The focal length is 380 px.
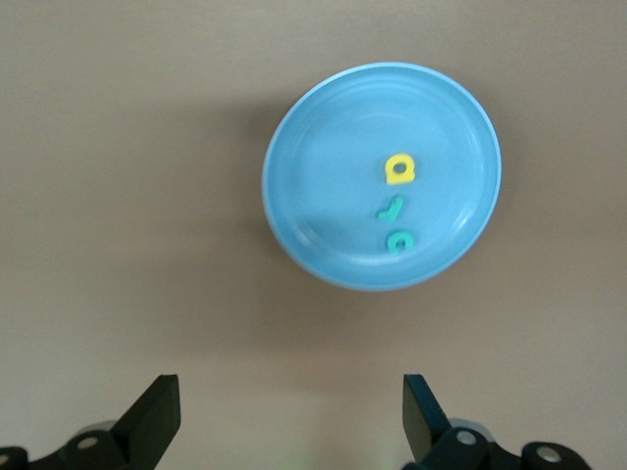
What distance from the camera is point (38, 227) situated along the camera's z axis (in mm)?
357

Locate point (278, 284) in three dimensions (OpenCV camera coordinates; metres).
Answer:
(-0.038, 0.046, 0.386)

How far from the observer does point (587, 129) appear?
320mm

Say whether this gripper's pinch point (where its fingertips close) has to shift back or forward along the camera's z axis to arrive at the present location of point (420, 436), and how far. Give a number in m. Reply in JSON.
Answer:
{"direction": "back", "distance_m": 0.041}

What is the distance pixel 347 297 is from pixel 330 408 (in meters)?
0.167

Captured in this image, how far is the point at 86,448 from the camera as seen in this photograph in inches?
3.94

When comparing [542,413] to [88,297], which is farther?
[542,413]

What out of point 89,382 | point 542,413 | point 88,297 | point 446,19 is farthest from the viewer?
point 542,413

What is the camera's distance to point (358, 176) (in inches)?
13.01

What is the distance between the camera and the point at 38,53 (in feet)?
0.957

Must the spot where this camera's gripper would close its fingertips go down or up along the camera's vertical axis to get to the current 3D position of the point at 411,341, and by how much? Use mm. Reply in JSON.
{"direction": "down", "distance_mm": 51}

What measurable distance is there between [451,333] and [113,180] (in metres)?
0.373

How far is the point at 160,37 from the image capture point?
28.7cm

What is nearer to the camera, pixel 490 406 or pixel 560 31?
pixel 560 31

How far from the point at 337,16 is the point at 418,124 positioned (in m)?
0.104

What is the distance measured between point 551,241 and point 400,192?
0.163 m

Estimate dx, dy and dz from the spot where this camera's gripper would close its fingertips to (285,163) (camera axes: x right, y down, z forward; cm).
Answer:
(-1.5, -12.5, 15.0)

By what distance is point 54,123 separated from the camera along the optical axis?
1.033 feet

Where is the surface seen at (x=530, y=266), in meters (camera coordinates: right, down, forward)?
(0.215, 0.028, 0.380)

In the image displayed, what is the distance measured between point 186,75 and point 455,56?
0.212 m

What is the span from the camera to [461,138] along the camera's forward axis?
31.2 centimetres

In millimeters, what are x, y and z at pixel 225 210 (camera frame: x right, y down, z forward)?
(-84, -27, 350)

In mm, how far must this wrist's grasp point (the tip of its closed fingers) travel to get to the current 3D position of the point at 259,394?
321

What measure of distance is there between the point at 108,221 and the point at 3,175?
94mm

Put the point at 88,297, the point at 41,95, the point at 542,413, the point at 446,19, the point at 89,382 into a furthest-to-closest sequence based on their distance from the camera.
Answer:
the point at 542,413 > the point at 89,382 > the point at 88,297 > the point at 41,95 > the point at 446,19

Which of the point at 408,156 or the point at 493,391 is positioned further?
the point at 493,391

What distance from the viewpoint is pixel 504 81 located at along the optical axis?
0.303m
